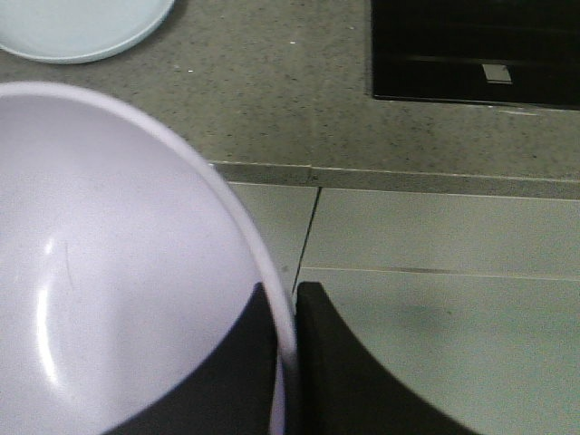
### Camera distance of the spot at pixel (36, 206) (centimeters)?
14.9

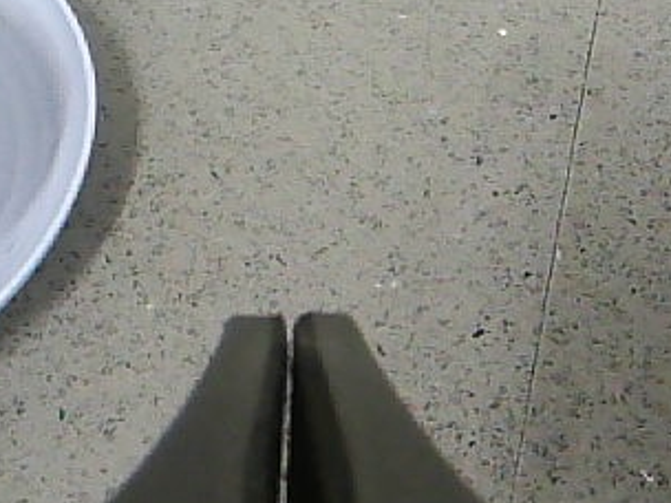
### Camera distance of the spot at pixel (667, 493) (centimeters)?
32.7

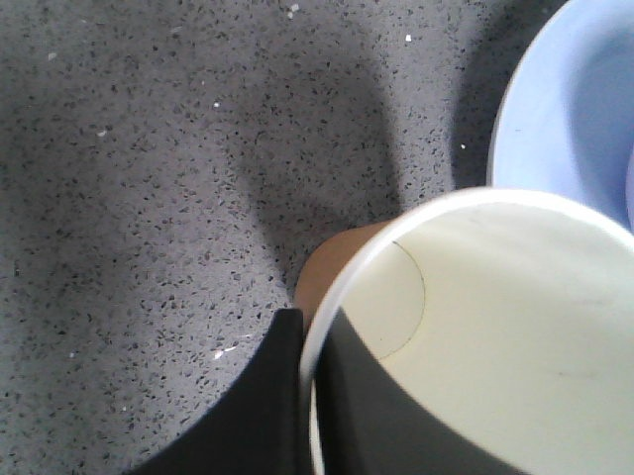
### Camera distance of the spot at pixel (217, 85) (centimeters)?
22.1

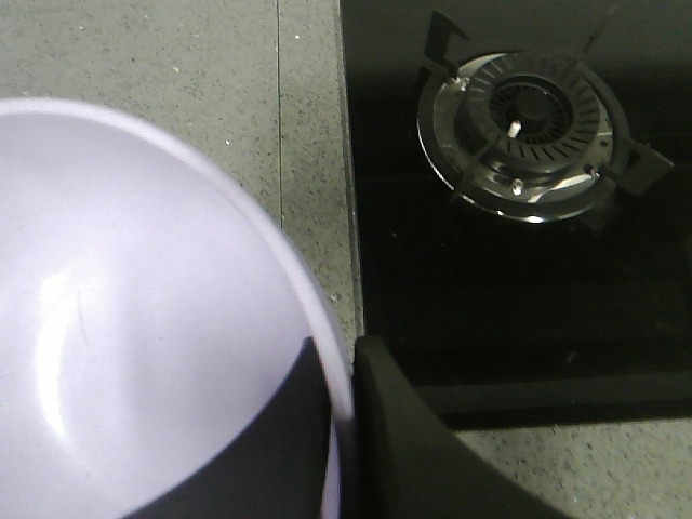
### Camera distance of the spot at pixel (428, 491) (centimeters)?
6.3

